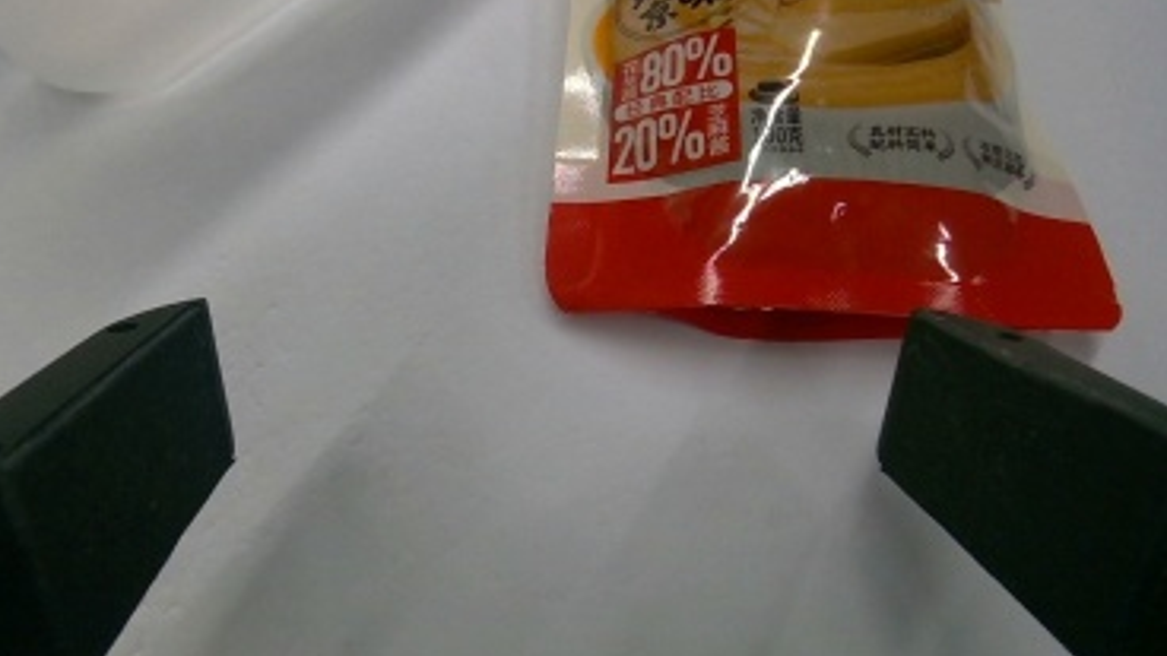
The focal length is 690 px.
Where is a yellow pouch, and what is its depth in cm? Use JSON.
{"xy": [791, 141], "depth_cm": 11.2}
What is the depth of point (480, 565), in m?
0.105
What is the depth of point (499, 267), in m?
0.127
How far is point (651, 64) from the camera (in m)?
0.127
